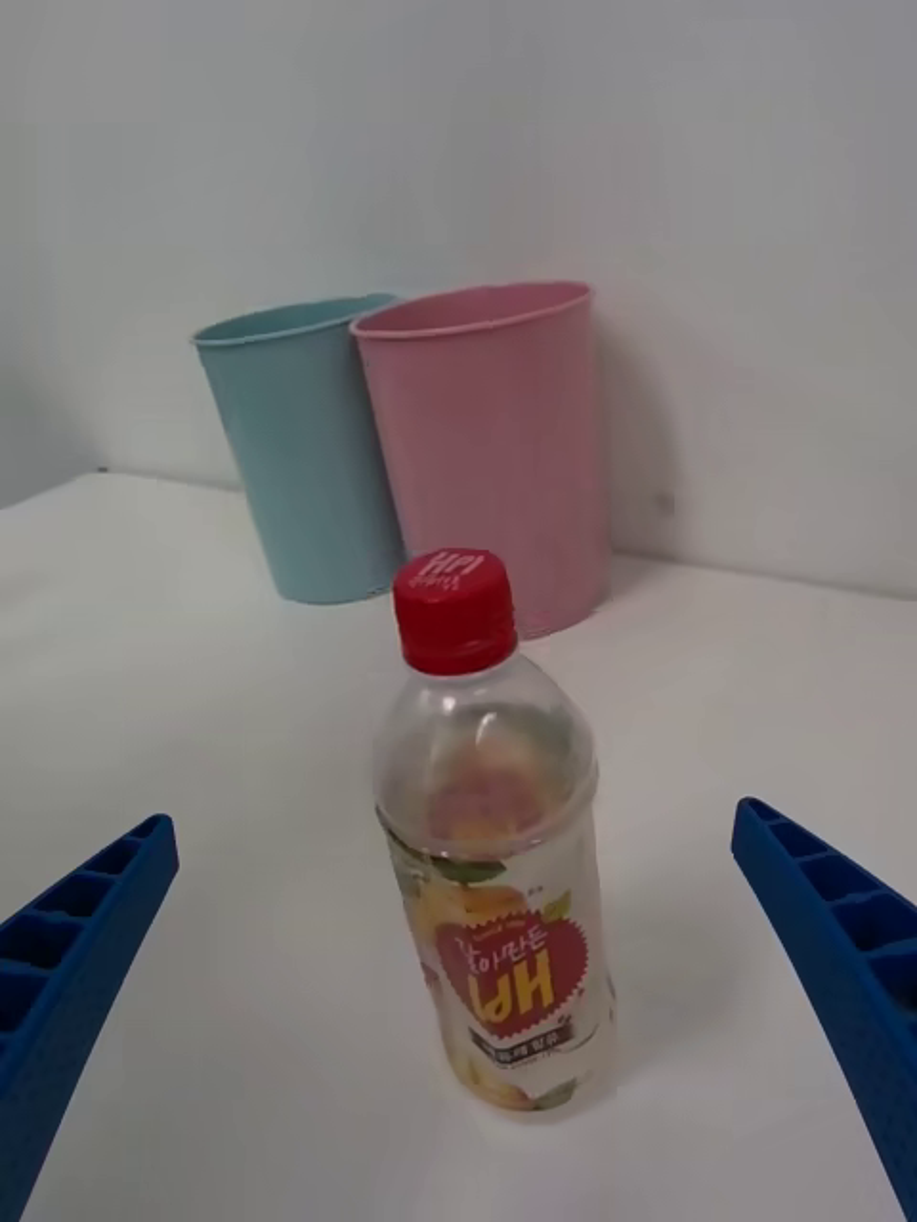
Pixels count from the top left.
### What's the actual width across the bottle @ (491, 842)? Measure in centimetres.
Something like 6.0 centimeters.

